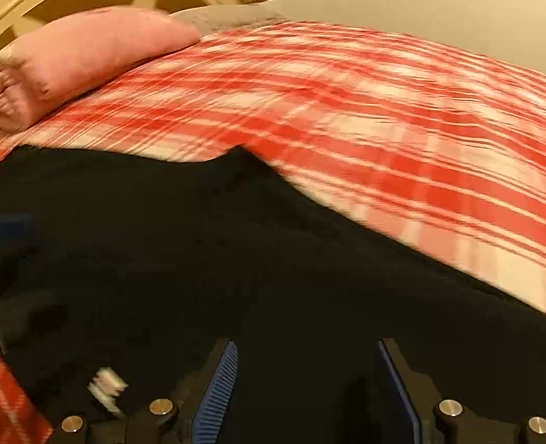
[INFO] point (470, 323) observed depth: 4.6 inches
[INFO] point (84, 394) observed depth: 4.4 inches
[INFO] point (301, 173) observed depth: 9.6 inches
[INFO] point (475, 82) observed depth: 18.8 inches
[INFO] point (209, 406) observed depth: 2.9 inches
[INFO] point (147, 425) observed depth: 2.4 inches
